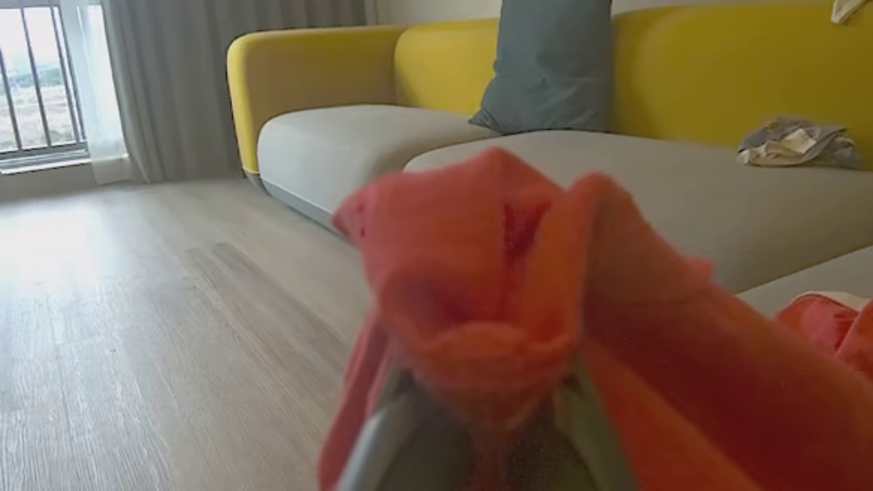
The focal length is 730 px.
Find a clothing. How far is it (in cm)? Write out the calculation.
Pixel: (790, 142)
Edge pixels: (744, 140), (854, 144)
Size in the image = √((854 − 744)² + (144 − 140)²) = 110 px
Actual size ≈ 18.3 cm
Depth = focal length × actual size / size in the image = 730 × 18.3 / 110 = 121.4 cm
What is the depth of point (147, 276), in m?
2.008
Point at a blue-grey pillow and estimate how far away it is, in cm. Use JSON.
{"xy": [550, 90], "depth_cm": 183.5}
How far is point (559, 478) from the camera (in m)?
0.069
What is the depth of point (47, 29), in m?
3.078
